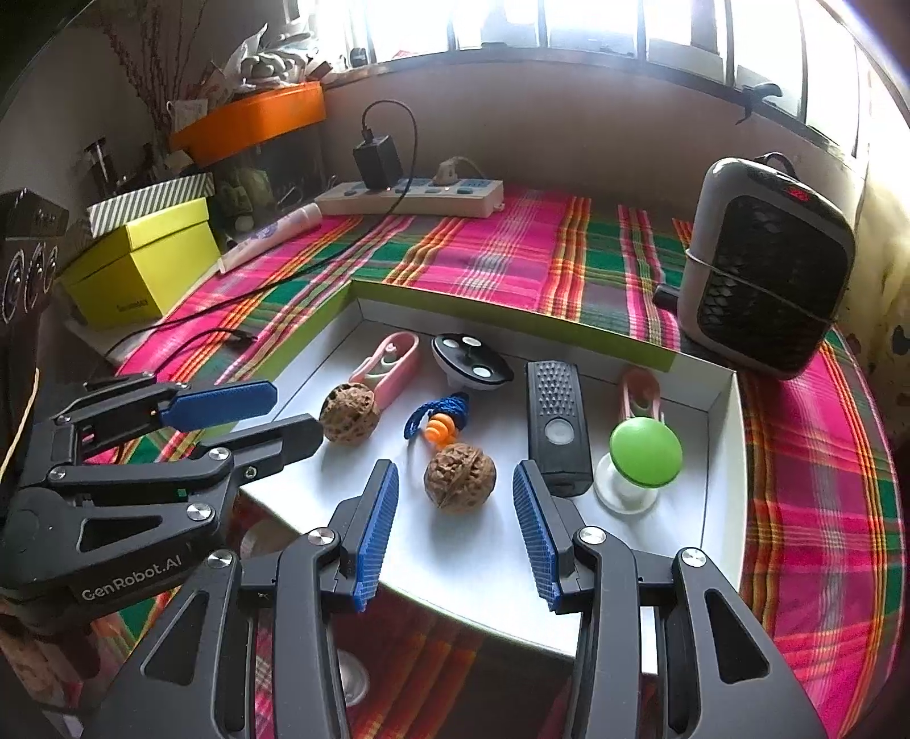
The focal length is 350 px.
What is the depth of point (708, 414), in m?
0.160
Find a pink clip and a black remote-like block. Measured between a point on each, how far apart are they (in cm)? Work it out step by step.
Pink clip: pixel (393, 362), depth ≈ 19.2 cm
Black remote-like block: pixel (557, 430), depth ≈ 14.4 cm
Difference across the image ≈ 8.3 cm
Depth difference = 19.2 − 14.4 = 4.8 cm
Total distance = √(difference across the image² + depth difference²) = √(8.3² + 4.8²) = 9.6 cm
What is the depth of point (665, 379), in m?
0.163
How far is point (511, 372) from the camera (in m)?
0.184
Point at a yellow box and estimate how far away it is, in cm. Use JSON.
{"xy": [178, 235], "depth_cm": 31.3}
